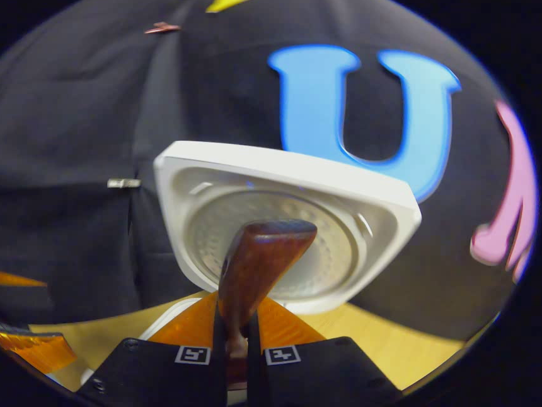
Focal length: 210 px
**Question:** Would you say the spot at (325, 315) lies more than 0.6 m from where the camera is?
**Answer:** Nope.

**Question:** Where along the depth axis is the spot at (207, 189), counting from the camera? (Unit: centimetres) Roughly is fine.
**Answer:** 17 cm.

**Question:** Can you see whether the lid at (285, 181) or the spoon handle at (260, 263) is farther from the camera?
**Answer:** The lid.

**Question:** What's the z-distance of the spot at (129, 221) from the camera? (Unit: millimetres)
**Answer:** 514 mm.

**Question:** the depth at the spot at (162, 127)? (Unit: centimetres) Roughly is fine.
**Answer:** 53 cm.

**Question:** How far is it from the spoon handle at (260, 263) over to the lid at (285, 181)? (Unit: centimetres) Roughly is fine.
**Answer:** 8 cm.

